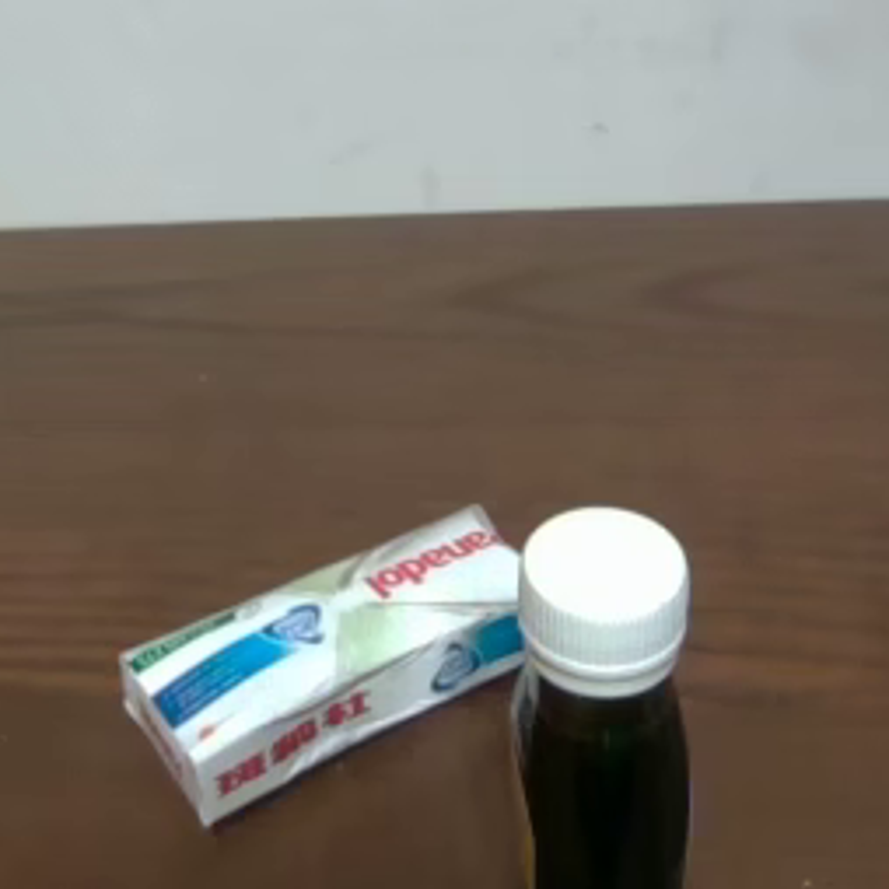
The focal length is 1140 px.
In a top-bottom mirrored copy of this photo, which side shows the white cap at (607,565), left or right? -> Right.
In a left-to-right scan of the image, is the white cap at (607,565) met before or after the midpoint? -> After.
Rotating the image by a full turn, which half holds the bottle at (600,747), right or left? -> Right.
